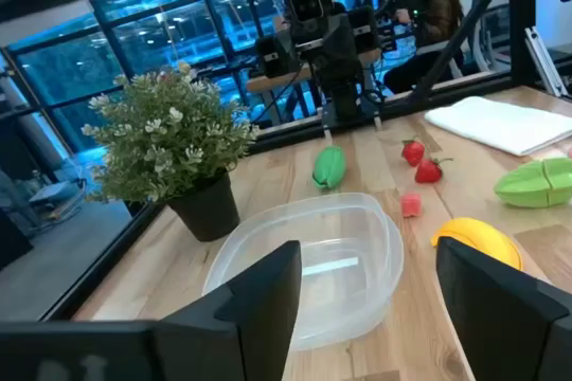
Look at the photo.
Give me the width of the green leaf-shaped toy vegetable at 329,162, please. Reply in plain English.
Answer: Close to 4.7 cm.
